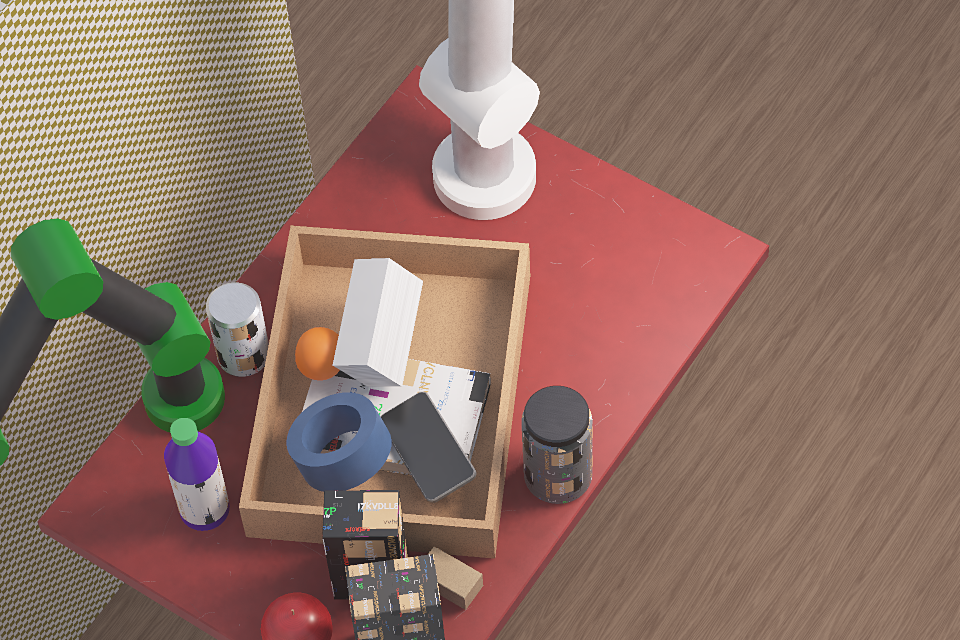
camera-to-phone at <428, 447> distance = 3.16 metres.
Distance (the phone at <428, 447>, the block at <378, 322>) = 0.16 metres.
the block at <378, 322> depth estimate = 3.16 metres.
